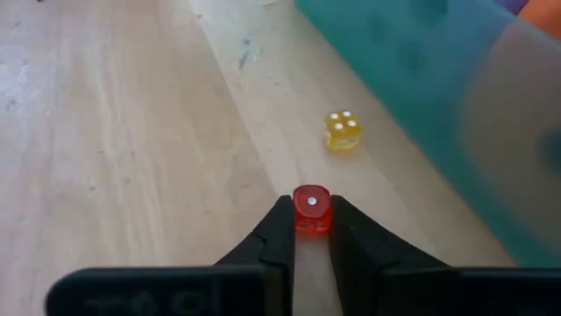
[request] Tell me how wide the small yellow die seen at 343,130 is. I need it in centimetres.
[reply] 1.6
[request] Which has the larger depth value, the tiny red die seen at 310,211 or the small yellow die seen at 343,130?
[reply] small yellow die
